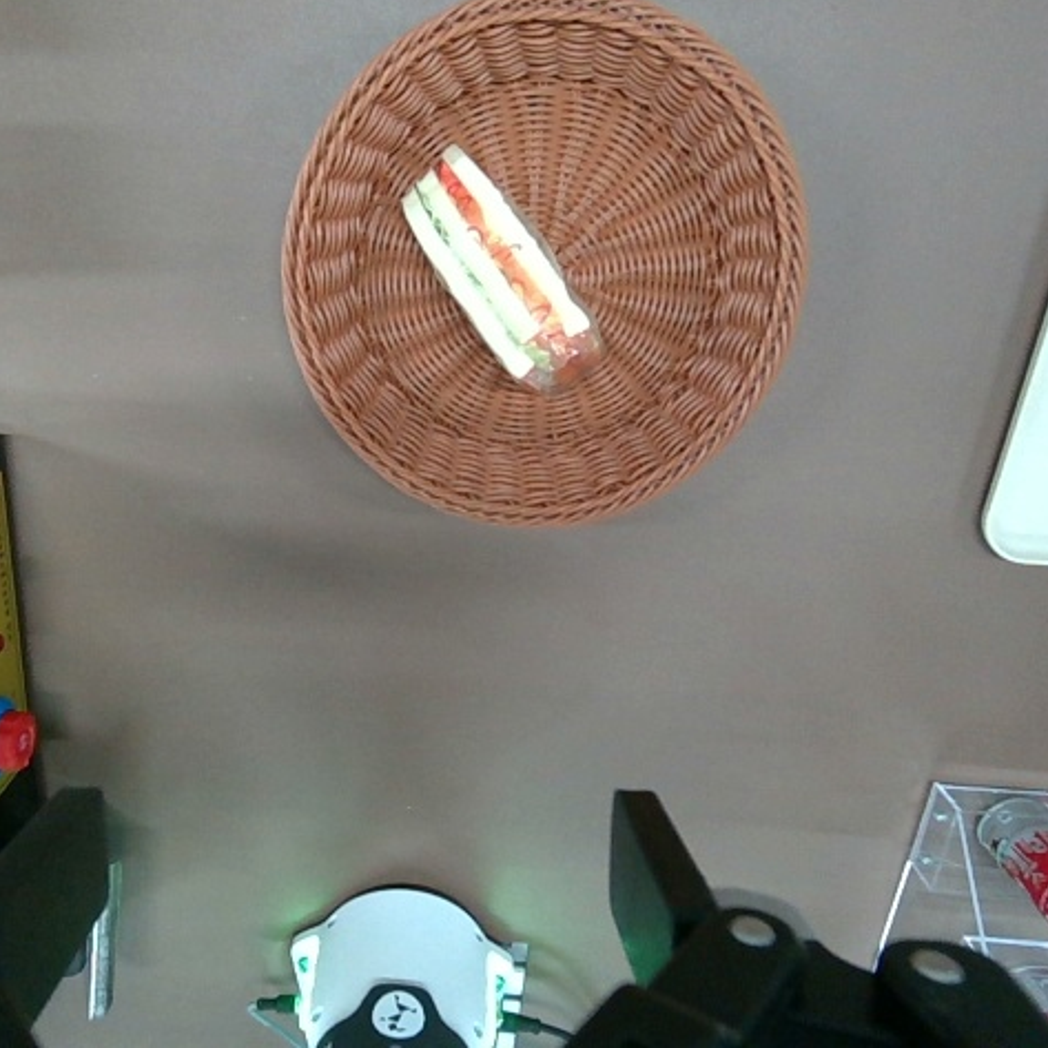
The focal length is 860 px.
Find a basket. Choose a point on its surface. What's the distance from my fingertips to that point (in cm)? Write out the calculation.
Where the fingertips would meet: pixel (365, 803), depth ≈ 16.3 cm
Basket: pixel (679, 375), depth ≈ 53.9 cm
Ahead = object depth - fingertip depth = 53.9 - 16.3 = 37.6 cm
Right of the fingertips ≈ 16.9 cm
Down from the fingertips ≈ -14.8 cm
Total distance = √(ahead² + right² + down²) = √(37.6² + 16.9² + (-14.8)²) = 43.8 cm
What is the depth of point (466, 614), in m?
0.624
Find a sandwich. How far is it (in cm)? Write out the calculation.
Pixel: (501, 269)
Edges: (455, 297), (538, 239)
Span in pixels = √((538 - 455)² + (297 - 239)²) = 101 px
Actual span ≈ 5.3 cm
Distance = focal length × actual span / span in pixels = 860 × 5.3 / 101 = 45.1 cm
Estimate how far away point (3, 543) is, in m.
0.593
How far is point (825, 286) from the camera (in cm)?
53.3
